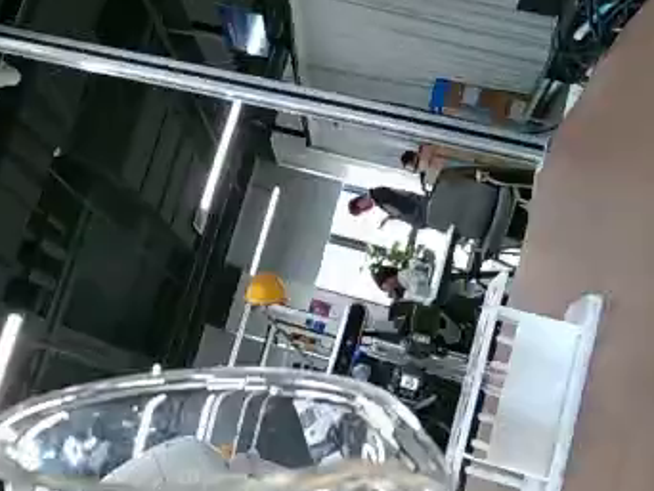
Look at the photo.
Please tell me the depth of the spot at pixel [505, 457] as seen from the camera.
69.4 cm

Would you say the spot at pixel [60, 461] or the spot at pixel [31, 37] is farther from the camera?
The spot at pixel [31, 37]

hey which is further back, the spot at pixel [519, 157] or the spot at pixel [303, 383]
The spot at pixel [519, 157]

